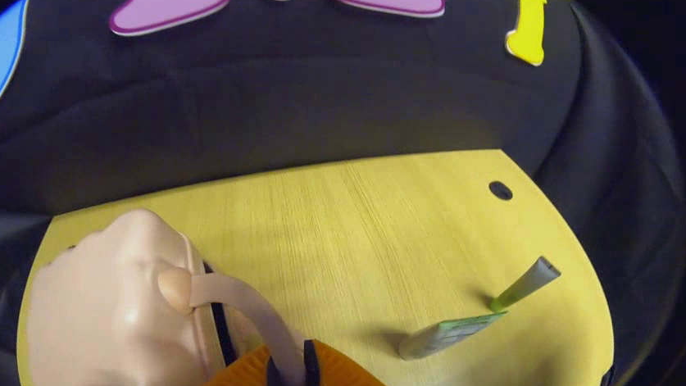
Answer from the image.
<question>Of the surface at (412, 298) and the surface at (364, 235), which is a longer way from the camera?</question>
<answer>The surface at (364, 235) lies farther out.</answer>
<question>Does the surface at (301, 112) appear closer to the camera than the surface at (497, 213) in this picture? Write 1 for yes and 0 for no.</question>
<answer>1</answer>
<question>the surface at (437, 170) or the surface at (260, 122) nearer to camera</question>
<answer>Pretty sure it's the surface at (260, 122).</answer>
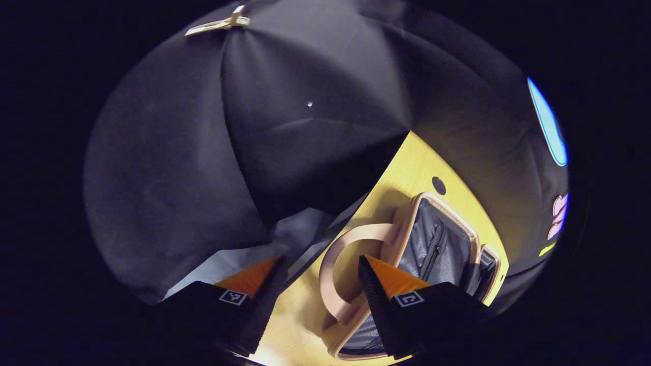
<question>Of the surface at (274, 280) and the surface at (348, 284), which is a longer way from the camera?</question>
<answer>The surface at (348, 284) lies farther out.</answer>
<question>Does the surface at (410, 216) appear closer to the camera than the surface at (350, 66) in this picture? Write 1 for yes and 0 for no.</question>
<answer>1</answer>
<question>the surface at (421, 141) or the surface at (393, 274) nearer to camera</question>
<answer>Pretty sure it's the surface at (393, 274).</answer>
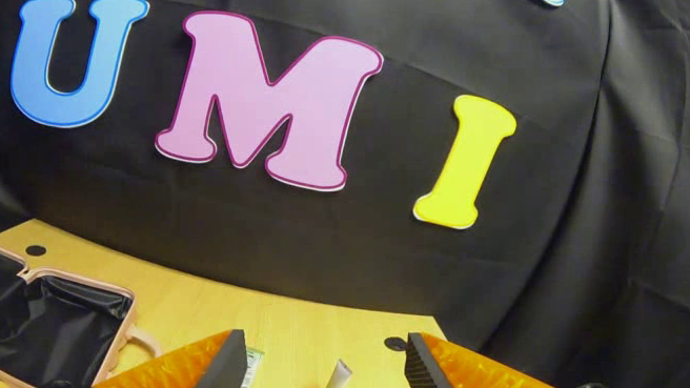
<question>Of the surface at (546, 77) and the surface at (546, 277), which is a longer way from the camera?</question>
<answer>The surface at (546, 277) lies farther out.</answer>
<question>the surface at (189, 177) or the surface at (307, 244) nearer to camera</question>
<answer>Pretty sure it's the surface at (189, 177).</answer>
